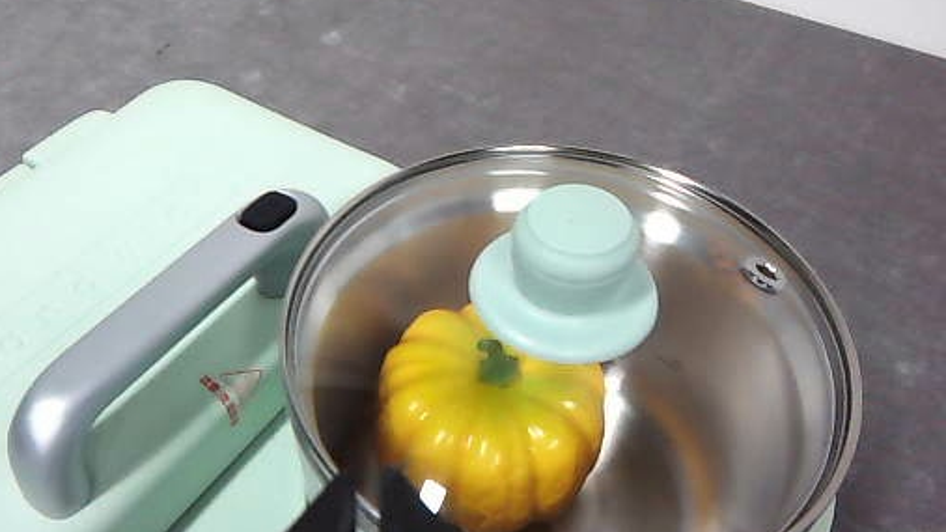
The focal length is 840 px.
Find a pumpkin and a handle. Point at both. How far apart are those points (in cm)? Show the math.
Pumpkin: pixel (484, 420), depth ≈ 27.0 cm
Handle: pixel (260, 243), depth ≈ 29.4 cm
Difference across the image ≈ 9.5 cm
Depth difference = 29.4 - 27.0 = 2.4 cm
Distance = √(difference across the image² + depth difference²) = √(9.5² + 2.4²) = 9.8 cm
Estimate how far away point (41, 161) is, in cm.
39.7
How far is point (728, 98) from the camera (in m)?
0.546
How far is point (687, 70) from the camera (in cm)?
56.9
